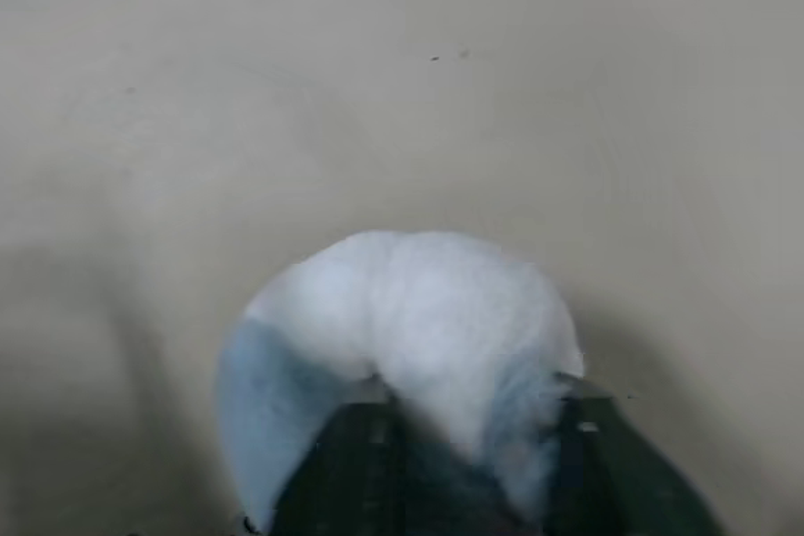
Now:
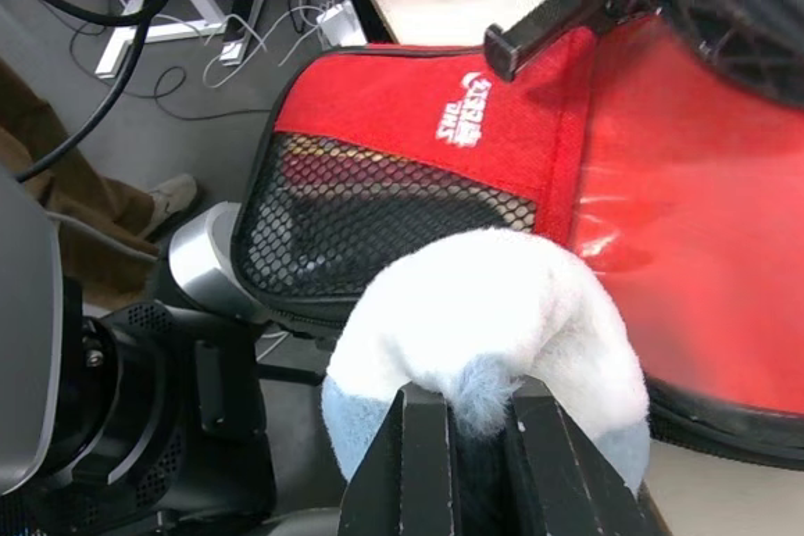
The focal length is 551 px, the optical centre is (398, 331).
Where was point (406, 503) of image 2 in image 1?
on the gripper
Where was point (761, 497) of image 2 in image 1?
out of view
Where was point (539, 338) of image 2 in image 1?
moved
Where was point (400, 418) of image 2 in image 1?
on the gripper
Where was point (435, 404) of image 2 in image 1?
on the gripper
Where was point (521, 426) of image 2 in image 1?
on the gripper
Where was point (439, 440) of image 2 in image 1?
on the gripper
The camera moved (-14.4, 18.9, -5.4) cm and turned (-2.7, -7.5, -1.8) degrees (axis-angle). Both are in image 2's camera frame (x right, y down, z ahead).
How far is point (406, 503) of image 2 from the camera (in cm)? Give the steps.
Match in image 1: it moves with the camera, so can't triangulate
Depth ≈ 6.5 cm
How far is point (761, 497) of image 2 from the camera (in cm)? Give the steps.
Match in image 1: out of view, so can't triangulate
Depth ≈ 15.6 cm
